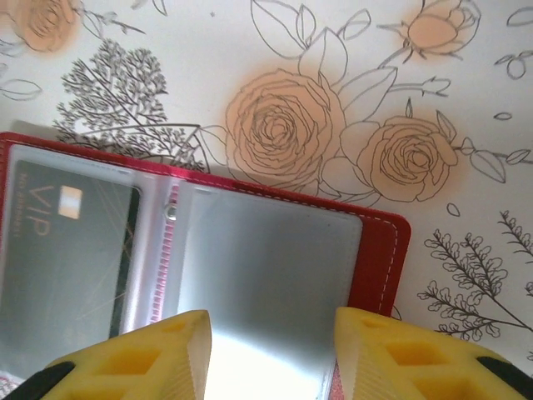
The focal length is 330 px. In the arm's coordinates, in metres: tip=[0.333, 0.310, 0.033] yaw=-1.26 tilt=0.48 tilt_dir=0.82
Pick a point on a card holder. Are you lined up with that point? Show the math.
Card holder: pixel (269, 258)
Where the gripper would land: (284, 304)
Error right in the picture ≈ -0.005 m
Error up in the picture ≈ 0.015 m
Picture right, in the arm's axes = (cos(yaw), sin(yaw)) = (cos(-1.26), sin(-1.26)) = (0.306, -0.952)
Picture up, in the arm's axes = (-sin(yaw), cos(yaw)) = (0.952, 0.306)
Move = error right × picture right + error up × picture up = -0.005 × (0.306, -0.952) + 0.015 × (0.952, 0.306) = (0.013, 0.009) m
New position = tip + move = (0.333, 0.310) + (0.013, 0.009) = (0.346, 0.319) m
Distance to move = √(0.013² + 0.009²) = 0.016 m
Lined up (within 0.02 m)? 0.016 < 0.02, so yes
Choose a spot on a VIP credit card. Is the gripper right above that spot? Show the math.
VIP credit card: pixel (71, 232)
Where the gripper would land: (284, 304)
Error right in the picture ≈ -0.076 m
Error up in the picture ≈ 0.024 m
Picture right, in the arm's axes = (cos(yaw), sin(yaw)) = (cos(-1.26), sin(-1.26)) = (0.306, -0.952)
Picture up, in the arm's axes = (-sin(yaw), cos(yaw)) = (0.952, 0.306)
Move = error right × picture right + error up × picture up = -0.076 × (0.306, -0.952) + 0.024 × (0.952, 0.306) = (0.000, 0.080) m
New position = tip + move = (0.333, 0.310) + (0.000, 0.080) = (0.333, 0.390) m
Distance to move = √(0.000² + 0.080²) = 0.080 m
Lined up (within 0.02 m)? 0.080 ≥ 0.02, so no
